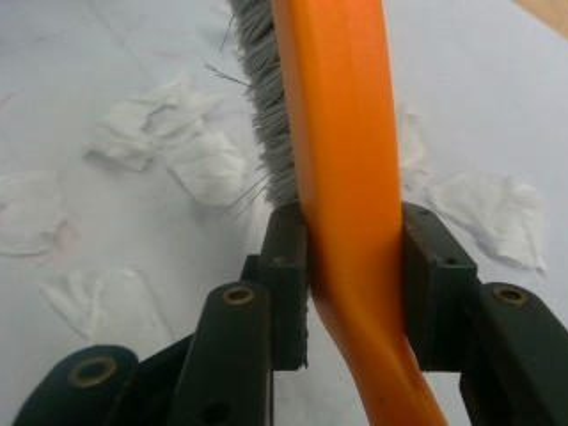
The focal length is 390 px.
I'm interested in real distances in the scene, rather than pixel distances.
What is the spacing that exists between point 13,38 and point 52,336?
0.701 feet

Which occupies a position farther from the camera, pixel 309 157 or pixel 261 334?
pixel 309 157

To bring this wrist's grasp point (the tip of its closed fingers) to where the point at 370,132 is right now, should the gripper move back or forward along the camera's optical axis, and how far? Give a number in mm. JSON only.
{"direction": "back", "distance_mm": 28}

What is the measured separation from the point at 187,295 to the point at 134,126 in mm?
113

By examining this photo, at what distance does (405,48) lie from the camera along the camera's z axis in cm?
28.9

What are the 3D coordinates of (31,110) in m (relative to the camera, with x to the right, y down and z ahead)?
(-0.155, -0.063, 0.250)

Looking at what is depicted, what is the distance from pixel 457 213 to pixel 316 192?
6.49 inches

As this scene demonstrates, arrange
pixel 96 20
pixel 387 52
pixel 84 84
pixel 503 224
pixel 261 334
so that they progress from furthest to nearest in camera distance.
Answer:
pixel 96 20, pixel 84 84, pixel 503 224, pixel 387 52, pixel 261 334

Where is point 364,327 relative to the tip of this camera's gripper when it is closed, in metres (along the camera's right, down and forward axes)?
(0.001, 0.020, -0.023)

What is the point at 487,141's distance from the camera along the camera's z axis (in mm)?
250

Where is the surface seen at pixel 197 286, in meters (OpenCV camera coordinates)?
(-0.043, 0.038, 0.201)

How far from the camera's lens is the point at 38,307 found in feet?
0.639

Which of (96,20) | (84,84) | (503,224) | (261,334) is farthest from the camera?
(96,20)

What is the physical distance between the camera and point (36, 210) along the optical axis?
0.716ft

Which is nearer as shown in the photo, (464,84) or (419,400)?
(419,400)

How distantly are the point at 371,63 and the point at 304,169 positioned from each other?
0.090 ft

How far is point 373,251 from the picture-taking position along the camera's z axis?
8.7cm

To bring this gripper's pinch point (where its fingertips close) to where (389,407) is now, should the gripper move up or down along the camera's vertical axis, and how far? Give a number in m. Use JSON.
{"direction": "down", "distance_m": 0.040}

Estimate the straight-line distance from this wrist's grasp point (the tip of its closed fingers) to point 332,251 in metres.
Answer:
0.024

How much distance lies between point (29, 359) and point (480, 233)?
238 millimetres

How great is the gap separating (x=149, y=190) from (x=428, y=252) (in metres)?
0.184

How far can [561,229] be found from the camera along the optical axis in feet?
0.725

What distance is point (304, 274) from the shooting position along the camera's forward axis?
0.076m

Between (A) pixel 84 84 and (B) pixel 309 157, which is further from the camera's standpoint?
(A) pixel 84 84

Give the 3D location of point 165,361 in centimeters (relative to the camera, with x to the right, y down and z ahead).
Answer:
(-2.0, 2.5, 6.8)

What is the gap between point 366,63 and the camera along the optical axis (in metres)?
0.081

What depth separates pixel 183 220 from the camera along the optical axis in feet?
0.715
